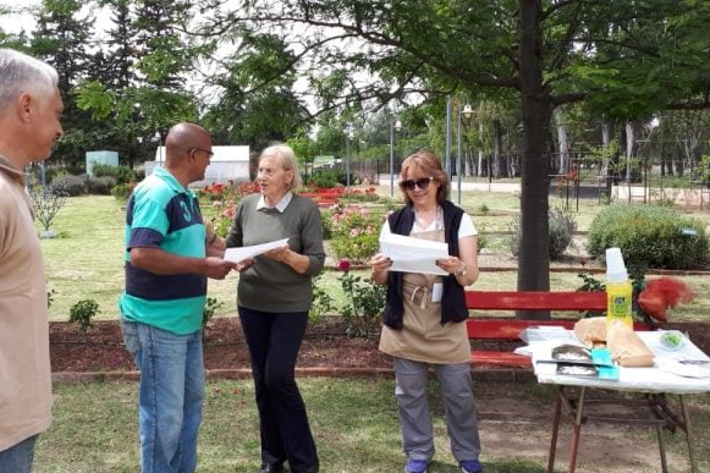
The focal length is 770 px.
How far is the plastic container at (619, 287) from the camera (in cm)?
376.8
